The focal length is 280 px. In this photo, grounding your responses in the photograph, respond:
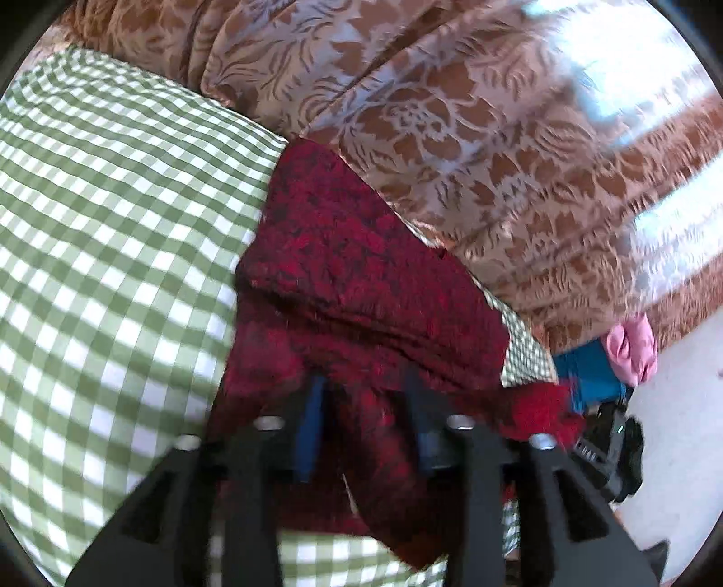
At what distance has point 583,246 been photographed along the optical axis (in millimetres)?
402

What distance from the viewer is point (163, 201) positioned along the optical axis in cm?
17.4

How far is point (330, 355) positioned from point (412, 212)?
382mm

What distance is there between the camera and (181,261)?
0.553ft

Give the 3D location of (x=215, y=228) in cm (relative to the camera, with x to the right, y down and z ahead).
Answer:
(-11.9, -6.0, 20.0)

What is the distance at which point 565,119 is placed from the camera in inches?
10.32

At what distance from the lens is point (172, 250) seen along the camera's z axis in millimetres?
166

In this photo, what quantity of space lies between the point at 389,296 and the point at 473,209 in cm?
32.7

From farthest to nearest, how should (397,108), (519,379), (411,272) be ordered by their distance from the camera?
(519,379), (397,108), (411,272)

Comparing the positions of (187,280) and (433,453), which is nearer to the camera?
(433,453)

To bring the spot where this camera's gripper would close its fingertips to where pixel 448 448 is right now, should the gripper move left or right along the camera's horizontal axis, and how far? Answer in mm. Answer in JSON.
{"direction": "right", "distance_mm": 26}

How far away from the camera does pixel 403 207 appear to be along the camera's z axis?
0.486 meters

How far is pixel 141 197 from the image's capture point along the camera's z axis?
0.160 metres

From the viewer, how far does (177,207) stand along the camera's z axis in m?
0.181

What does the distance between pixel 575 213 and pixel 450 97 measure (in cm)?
28.2

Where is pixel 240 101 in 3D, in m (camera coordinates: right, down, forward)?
(-0.180, -0.301, 0.306)

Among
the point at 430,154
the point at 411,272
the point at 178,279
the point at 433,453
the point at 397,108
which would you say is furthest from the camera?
the point at 430,154

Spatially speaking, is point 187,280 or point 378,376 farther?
point 378,376

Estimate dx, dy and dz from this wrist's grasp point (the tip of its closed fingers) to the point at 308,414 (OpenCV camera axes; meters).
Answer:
(-0.017, 0.002, -0.045)

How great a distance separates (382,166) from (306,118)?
147 millimetres

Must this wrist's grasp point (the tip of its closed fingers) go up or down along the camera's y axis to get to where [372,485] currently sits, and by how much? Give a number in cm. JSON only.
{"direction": "down", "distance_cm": 2.8}

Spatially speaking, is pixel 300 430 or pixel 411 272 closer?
pixel 300 430

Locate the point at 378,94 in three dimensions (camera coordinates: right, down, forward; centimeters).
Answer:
(2.5, -28.5, 30.3)

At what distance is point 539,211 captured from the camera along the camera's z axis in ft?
1.330

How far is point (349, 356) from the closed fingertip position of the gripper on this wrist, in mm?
89

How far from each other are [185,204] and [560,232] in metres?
0.529

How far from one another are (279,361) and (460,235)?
46.0 centimetres
